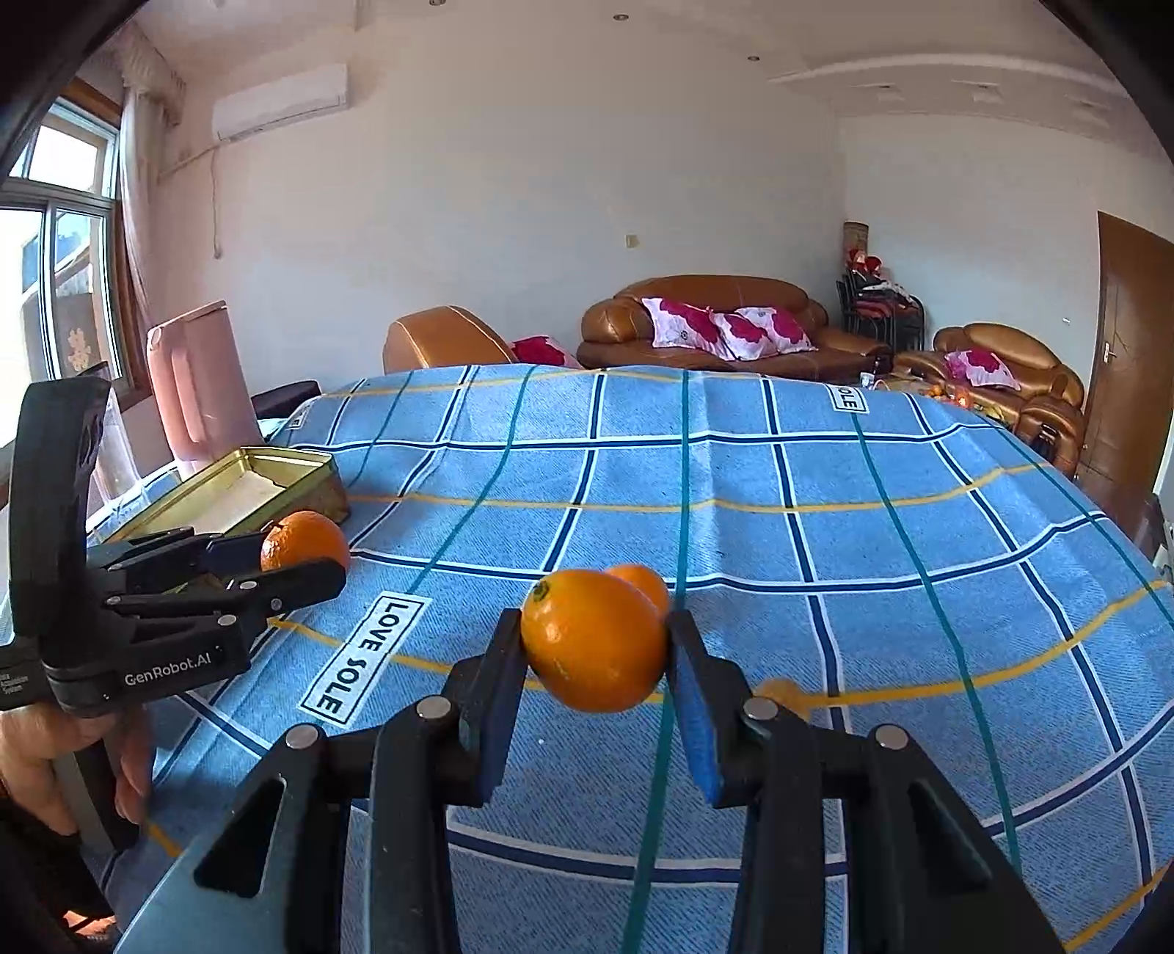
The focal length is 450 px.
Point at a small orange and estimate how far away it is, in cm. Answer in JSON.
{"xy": [593, 634], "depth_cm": 9.7}
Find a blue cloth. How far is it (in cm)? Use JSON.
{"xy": [862, 558], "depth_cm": 24.3}
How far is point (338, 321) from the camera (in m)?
2.055
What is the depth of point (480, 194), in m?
2.069
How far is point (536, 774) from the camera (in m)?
0.152
